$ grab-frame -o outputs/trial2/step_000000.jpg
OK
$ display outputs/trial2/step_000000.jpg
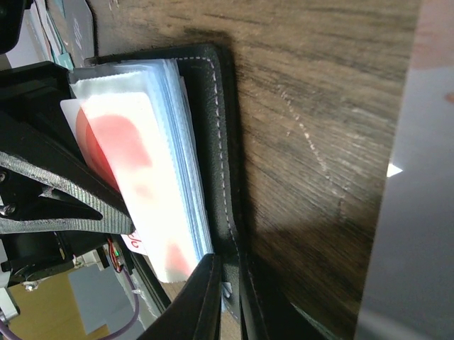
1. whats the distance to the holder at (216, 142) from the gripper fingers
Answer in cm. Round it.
Around 5 cm.
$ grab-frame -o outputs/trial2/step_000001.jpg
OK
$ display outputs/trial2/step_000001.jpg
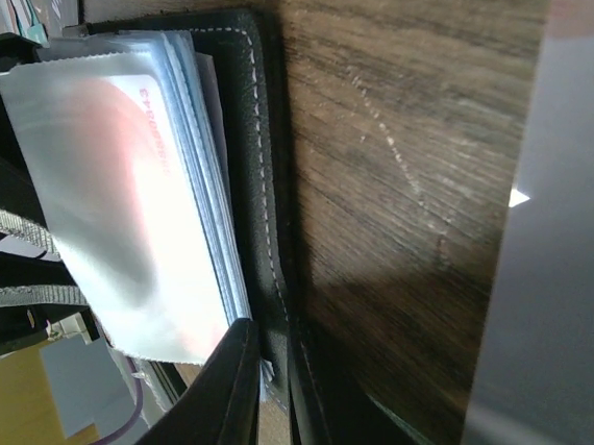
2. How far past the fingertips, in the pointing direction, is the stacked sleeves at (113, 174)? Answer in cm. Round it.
Around 2 cm.
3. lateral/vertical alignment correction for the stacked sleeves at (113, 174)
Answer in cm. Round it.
Left: 4 cm, up: 3 cm.
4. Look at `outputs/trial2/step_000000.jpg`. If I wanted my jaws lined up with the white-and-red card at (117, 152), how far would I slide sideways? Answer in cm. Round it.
Left: 4 cm.
